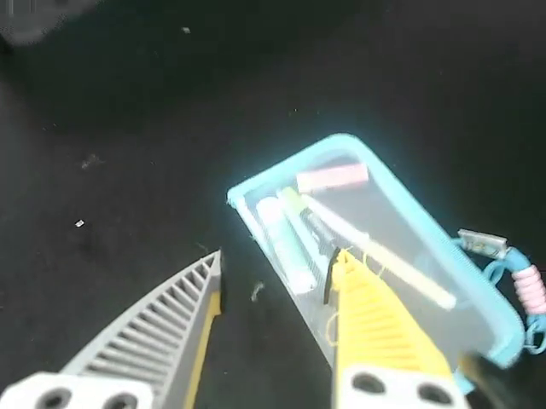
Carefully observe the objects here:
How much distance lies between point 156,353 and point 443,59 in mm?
389

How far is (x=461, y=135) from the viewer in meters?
0.338

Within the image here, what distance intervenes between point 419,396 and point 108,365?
0.064m

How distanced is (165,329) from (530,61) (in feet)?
1.372

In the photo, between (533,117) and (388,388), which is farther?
(533,117)

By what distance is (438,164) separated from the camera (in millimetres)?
326

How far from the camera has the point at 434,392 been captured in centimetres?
7.3

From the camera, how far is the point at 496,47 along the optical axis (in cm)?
38.0

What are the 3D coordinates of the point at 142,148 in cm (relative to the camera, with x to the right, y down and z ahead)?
(-12.1, -5.0, 35.8)

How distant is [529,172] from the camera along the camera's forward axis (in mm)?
315

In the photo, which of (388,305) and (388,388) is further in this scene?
(388,305)

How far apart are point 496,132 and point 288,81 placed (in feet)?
0.633

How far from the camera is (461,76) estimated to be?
0.367 metres

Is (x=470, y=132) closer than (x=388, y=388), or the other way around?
(x=388, y=388)

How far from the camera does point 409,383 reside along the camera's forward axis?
7.2 centimetres

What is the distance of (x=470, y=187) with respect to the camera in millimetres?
314

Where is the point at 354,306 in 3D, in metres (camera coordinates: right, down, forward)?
(0.021, 0.027, 0.101)
